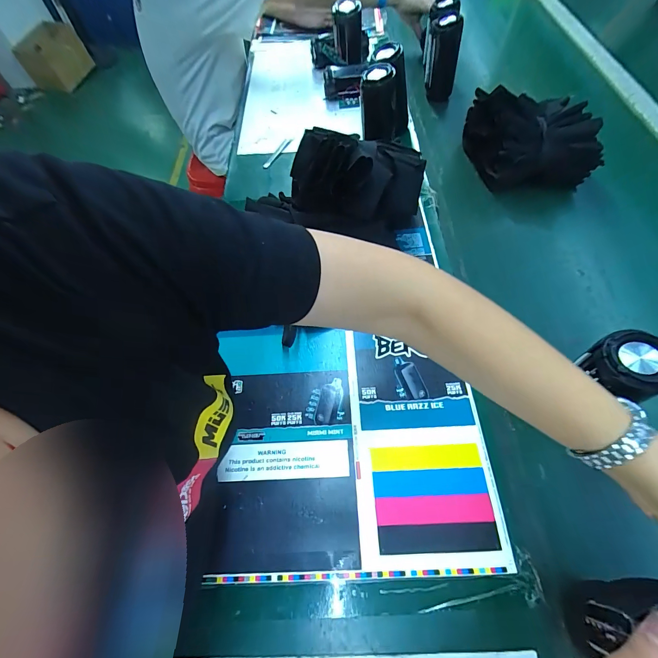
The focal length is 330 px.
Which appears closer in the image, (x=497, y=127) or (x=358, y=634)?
(x=358, y=634)

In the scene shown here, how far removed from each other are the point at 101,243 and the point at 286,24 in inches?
37.99

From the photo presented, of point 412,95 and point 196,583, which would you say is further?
point 412,95

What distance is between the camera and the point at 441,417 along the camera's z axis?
41.2 cm

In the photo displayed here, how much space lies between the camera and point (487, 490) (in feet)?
1.209

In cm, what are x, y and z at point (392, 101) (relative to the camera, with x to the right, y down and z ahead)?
(11.3, -40.2, 58.4)

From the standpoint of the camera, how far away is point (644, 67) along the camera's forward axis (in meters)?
0.978

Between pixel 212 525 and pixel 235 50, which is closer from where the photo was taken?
pixel 212 525

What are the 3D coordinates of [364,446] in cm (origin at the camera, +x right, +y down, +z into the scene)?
(4.3, 14.3, 40.0)

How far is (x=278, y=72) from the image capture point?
2.879 feet

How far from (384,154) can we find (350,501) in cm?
44.3

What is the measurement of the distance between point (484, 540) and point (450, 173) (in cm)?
60.6

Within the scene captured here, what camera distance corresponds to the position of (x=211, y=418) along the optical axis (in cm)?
26.1

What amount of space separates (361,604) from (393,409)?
20.0 cm

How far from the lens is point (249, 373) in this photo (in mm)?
452

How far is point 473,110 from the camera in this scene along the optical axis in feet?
1.983

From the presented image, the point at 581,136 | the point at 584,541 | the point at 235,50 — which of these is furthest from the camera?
the point at 235,50

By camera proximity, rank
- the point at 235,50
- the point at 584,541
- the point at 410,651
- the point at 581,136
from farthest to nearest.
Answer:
the point at 235,50 → the point at 581,136 → the point at 584,541 → the point at 410,651

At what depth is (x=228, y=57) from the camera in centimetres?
74.8

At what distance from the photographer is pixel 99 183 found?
155 mm

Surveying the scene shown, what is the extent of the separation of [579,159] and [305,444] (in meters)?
0.634

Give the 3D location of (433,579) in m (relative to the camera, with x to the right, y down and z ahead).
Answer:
(0.106, 0.254, 0.333)

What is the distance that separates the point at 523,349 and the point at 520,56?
4.761 feet
